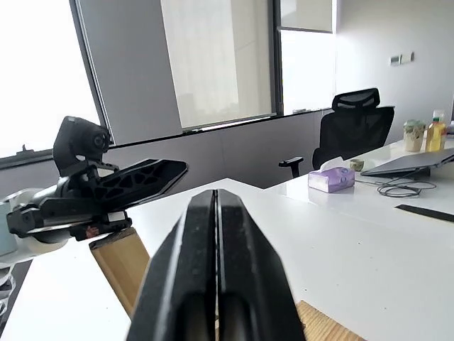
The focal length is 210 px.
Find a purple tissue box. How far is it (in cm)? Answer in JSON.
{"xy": [331, 180], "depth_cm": 71.9}
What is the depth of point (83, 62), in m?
1.30
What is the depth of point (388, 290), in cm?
34.0
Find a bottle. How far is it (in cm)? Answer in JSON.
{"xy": [435, 138], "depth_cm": 90.9}
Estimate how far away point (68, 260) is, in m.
0.59
